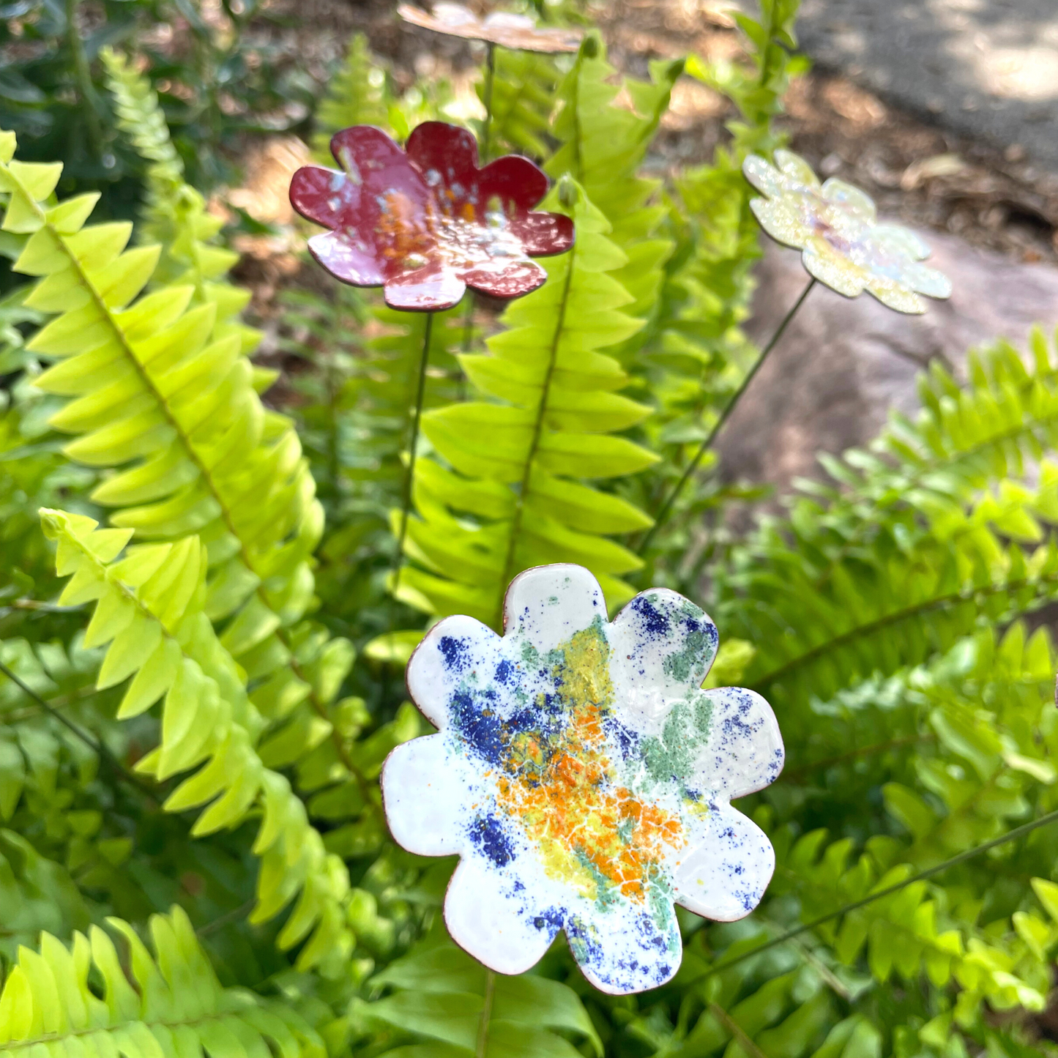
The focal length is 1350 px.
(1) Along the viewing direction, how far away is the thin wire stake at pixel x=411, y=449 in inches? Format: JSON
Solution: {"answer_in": 14}
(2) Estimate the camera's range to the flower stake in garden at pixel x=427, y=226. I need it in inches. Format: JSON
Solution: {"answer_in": 13}
